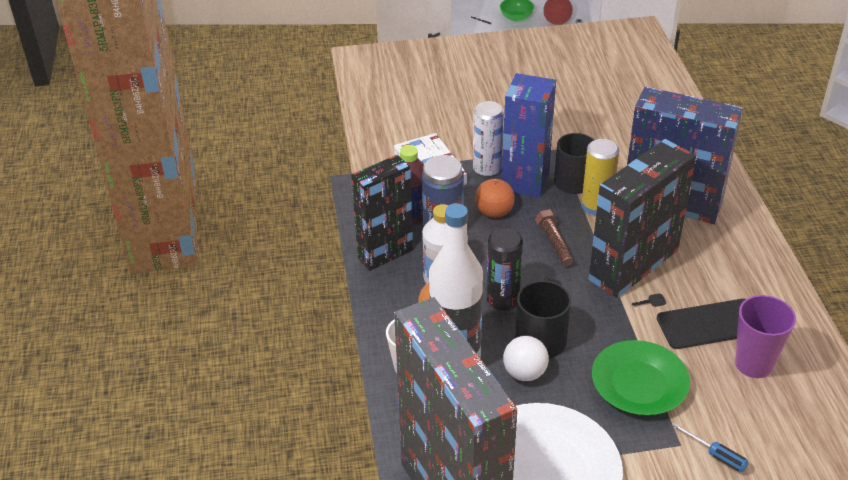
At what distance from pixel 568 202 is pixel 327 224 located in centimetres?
140.1

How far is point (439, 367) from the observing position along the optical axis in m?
1.27

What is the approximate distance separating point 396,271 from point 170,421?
1132 millimetres

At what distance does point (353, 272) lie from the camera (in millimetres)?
1836

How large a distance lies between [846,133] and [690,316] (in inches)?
81.28

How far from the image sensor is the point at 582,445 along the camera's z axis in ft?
5.12

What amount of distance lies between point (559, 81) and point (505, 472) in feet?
3.65

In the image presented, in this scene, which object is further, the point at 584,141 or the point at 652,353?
the point at 584,141

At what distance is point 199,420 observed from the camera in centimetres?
272.7

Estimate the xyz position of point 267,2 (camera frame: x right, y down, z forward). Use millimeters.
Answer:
(-564, -856, 4003)

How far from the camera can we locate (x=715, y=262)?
183.9 centimetres

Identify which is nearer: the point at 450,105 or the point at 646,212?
the point at 646,212

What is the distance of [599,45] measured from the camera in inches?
91.50

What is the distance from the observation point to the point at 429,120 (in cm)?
214.2

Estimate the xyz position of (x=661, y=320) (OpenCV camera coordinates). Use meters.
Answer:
(0.371, 0.126, 1.734)

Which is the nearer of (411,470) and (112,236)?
(411,470)

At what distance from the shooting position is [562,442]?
1.57m
